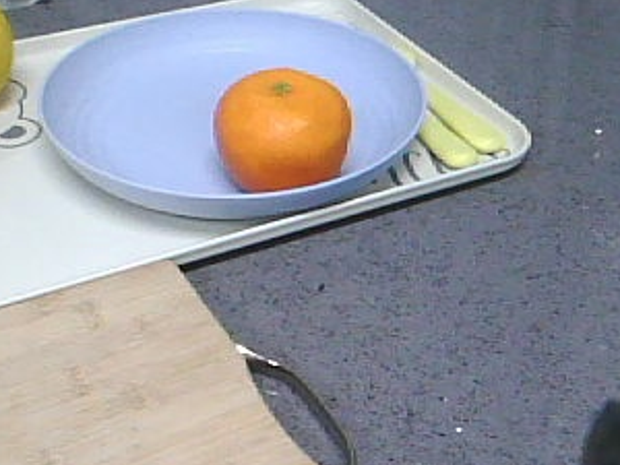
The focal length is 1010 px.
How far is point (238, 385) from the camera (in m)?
0.434
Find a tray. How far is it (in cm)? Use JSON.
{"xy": [7, 224], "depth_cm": 54.3}
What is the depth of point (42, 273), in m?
0.510
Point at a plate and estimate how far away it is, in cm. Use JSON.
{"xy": [131, 100], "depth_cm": 64.7}
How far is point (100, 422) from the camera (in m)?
0.417
